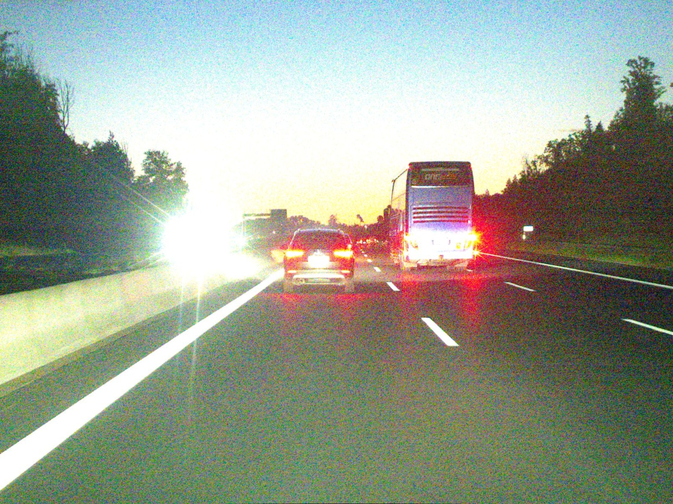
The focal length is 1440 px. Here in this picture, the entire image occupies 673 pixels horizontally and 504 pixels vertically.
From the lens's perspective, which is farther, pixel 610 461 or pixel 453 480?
pixel 610 461

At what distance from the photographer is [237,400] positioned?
12.7m

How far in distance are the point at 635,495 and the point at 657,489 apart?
0.21 meters

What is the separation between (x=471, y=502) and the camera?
8066mm

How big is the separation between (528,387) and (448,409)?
1.98 metres

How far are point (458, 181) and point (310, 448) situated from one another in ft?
135

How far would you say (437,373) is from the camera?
15232 mm

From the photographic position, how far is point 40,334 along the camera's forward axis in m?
16.0

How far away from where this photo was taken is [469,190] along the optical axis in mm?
50879

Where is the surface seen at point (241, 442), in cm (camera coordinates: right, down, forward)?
(-68, 135, 1024)

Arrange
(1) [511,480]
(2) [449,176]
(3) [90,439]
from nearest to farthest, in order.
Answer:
(1) [511,480] → (3) [90,439] → (2) [449,176]

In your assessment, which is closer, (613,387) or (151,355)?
(613,387)

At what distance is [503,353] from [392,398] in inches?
200

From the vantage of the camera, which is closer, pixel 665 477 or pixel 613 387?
pixel 665 477

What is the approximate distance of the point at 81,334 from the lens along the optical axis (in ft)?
59.0

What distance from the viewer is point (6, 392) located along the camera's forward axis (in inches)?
521

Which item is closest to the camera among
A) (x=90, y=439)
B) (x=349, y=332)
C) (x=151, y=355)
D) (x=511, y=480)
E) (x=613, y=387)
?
(x=511, y=480)

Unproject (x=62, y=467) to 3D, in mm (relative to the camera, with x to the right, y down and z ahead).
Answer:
(-1723, 1350, 9071)

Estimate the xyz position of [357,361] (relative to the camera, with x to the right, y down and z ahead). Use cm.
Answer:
(24, 124, 1635)

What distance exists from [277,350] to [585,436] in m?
7.89

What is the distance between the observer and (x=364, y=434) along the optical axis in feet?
35.5

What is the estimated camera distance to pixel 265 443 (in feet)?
33.8

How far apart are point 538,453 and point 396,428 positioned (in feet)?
5.01
